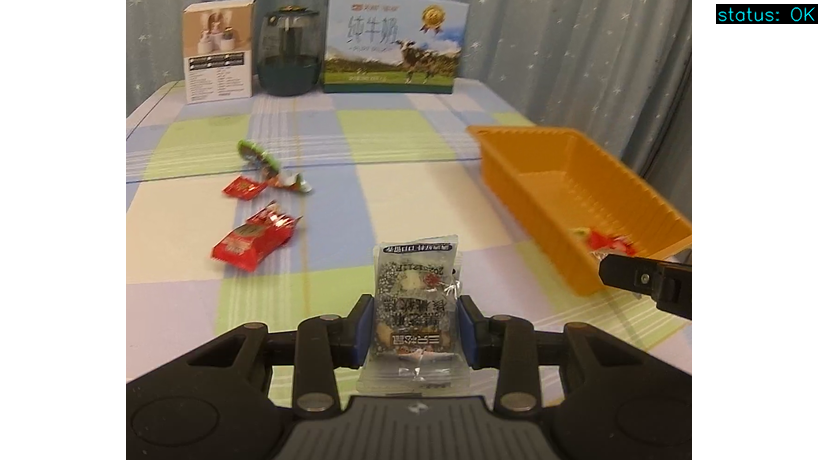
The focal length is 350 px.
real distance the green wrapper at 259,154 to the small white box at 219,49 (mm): 310
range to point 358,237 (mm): 346
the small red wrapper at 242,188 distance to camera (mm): 350
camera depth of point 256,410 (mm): 56
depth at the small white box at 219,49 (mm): 498
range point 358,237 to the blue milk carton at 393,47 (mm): 442
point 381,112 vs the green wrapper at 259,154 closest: green wrapper at 259,154
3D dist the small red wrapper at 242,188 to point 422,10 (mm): 480
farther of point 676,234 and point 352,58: point 352,58
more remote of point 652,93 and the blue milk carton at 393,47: point 652,93
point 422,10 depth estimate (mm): 569
